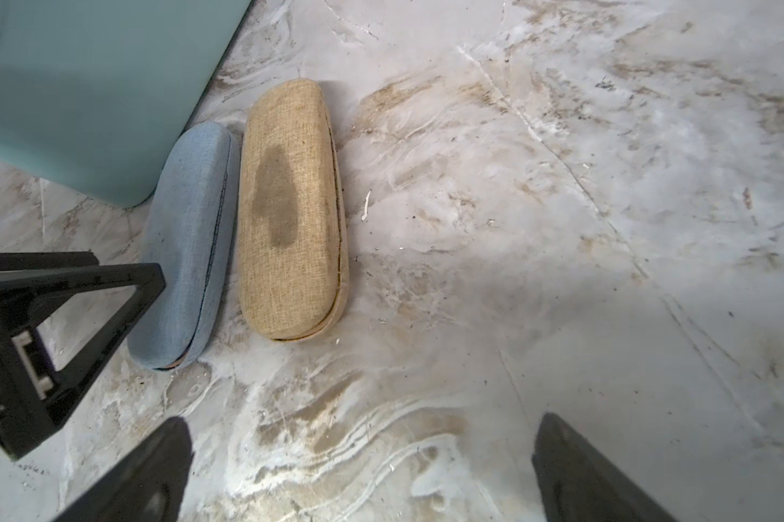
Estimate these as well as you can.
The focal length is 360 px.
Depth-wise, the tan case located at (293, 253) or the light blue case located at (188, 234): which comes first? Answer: tan case
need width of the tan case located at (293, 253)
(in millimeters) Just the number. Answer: 61
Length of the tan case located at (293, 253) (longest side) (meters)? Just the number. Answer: 0.152
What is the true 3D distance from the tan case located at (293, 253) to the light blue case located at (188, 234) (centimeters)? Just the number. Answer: 7.7
